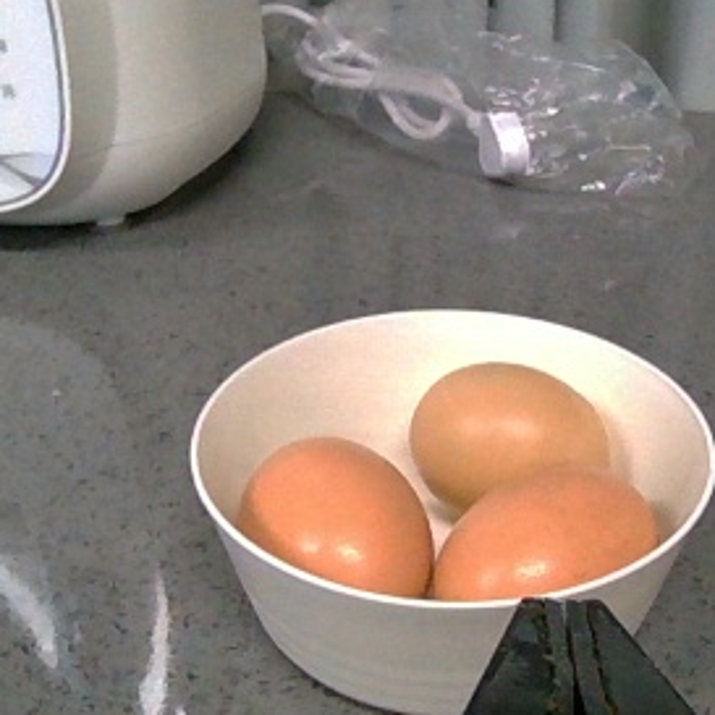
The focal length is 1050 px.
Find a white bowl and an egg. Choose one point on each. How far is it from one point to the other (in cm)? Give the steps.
White bowl: pixel (349, 381), depth ≈ 28.0 cm
Egg: pixel (331, 506), depth ≈ 22.3 cm
Difference across the image ≈ 2.8 cm
Depth difference = 28.0 - 22.3 = 5.7 cm
Total distance = sqrt(difference across the image^2 + depth difference^2) = sqrt(2.8^2 + 5.7^2) = 6.4 cm
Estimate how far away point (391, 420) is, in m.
0.286
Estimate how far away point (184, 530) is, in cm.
28.0
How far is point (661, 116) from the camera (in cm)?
51.1
